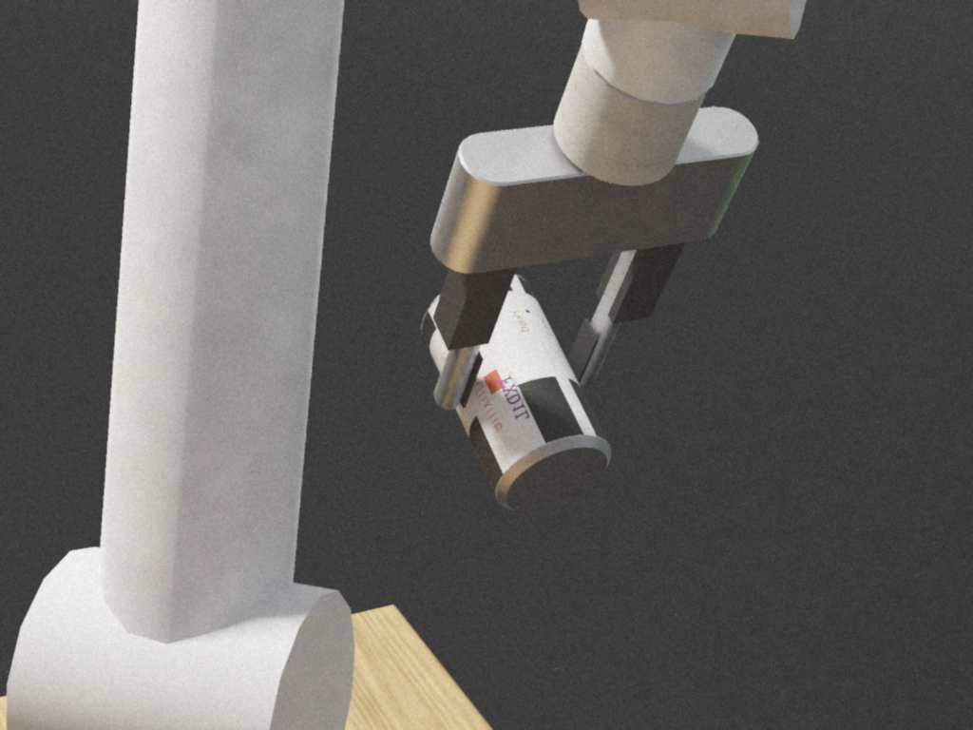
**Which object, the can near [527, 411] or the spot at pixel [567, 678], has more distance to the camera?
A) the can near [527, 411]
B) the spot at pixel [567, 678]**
B)

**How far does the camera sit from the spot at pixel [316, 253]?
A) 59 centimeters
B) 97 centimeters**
A)

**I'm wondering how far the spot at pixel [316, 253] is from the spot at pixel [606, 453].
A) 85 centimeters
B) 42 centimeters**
B)

